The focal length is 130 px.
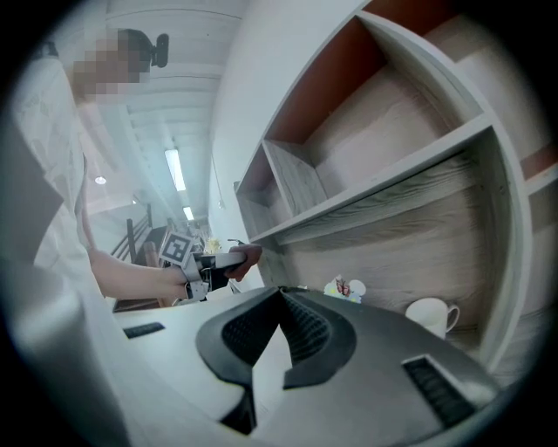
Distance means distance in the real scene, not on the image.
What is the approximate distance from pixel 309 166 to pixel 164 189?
3514 mm

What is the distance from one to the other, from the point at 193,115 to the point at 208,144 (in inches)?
21.04

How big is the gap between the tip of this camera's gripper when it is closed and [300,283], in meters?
0.461

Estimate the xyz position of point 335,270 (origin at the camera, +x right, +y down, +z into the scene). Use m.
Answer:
(0.163, 0.146, 0.357)

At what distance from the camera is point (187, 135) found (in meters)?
1.585

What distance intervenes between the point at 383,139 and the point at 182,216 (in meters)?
5.115

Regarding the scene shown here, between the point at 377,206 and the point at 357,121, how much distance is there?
0.613ft

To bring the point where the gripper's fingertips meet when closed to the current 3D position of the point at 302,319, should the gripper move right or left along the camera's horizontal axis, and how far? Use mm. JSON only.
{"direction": "right", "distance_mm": 23}

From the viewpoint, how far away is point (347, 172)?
27.4 centimetres

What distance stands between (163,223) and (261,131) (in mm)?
4364

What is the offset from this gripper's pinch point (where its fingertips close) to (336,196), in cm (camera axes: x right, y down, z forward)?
(8.6, -8.6, 6.9)

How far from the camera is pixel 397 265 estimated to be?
0.215 m

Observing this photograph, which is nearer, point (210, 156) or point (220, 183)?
point (220, 183)

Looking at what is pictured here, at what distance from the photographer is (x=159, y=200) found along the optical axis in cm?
261.9

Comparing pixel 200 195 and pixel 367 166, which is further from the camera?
pixel 200 195

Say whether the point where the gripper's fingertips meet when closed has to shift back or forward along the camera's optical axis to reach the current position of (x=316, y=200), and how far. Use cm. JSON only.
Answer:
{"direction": "forward", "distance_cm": 20.2}

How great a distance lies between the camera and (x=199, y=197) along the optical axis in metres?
3.288

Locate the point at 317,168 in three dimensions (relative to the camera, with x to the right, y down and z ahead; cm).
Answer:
(10.4, -14.1, 33.9)

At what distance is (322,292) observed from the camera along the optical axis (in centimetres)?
41.8

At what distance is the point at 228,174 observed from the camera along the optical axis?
3.749 ft

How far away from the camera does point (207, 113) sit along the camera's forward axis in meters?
1.406

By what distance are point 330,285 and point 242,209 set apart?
434 millimetres

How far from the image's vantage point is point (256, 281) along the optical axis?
1.109 meters

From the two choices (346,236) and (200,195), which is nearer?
(346,236)

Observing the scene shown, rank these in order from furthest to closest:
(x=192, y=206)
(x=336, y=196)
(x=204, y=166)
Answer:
(x=192, y=206) → (x=204, y=166) → (x=336, y=196)

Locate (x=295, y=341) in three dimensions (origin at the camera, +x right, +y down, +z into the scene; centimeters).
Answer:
(1.2, 9.3, 8.0)

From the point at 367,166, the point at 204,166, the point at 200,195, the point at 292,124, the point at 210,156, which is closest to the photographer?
the point at 367,166
